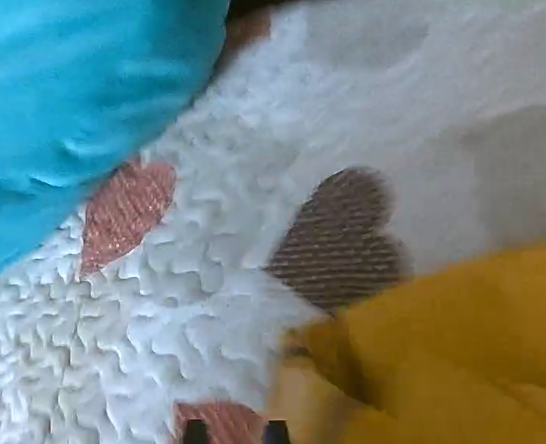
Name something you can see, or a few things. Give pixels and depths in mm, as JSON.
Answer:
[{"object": "teal cushion", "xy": [38, 88], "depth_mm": 267}]

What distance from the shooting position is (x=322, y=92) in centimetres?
28.3

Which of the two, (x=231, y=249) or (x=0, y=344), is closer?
(x=231, y=249)

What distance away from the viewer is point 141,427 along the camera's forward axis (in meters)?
0.226

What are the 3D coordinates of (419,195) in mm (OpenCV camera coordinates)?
(70, -14, 219)

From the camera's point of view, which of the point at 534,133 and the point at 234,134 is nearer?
the point at 534,133

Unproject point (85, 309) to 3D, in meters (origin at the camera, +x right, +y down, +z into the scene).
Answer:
(-0.122, 0.055, 0.287)

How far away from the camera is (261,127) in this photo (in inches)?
11.50

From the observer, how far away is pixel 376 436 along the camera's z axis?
14.4cm

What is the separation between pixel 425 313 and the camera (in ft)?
0.547

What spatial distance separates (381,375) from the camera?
0.533ft

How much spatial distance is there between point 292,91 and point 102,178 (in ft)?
0.492

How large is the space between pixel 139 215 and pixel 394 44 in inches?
7.81

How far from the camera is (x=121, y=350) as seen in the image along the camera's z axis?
0.258 meters

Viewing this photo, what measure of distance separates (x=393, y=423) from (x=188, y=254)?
6.32 inches

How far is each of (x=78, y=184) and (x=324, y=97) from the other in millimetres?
180

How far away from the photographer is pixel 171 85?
311mm

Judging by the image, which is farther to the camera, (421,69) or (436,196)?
(421,69)
